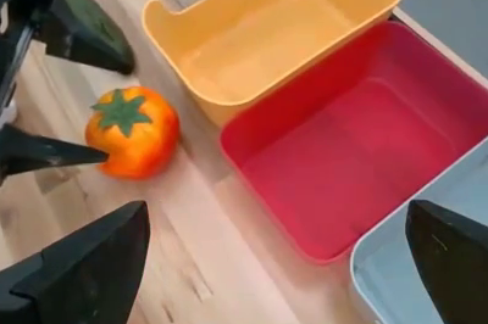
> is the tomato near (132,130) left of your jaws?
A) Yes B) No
A) Yes
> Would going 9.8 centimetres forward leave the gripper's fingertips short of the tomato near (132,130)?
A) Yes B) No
A) Yes
